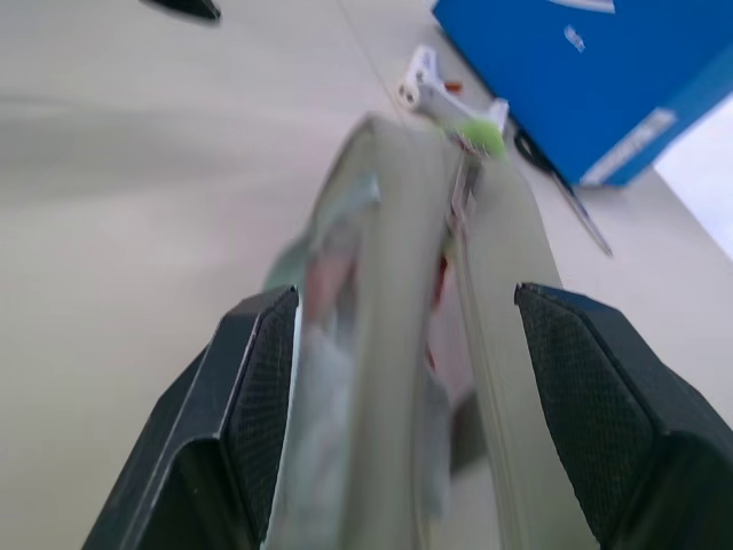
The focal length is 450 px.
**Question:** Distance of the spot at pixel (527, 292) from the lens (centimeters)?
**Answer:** Depth: 9.8cm.

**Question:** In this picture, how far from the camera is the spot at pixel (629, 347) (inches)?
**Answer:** I'd estimate 2.7in.

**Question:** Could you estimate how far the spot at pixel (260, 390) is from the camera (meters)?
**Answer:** It's roughly 0.070m from the lens.

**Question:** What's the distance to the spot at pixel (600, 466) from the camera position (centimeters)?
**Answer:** I'd say 6.7cm.

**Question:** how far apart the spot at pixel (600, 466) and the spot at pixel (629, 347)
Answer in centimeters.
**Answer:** Roughly 1.8cm in a straight line.

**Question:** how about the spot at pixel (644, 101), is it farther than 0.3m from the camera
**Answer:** yep

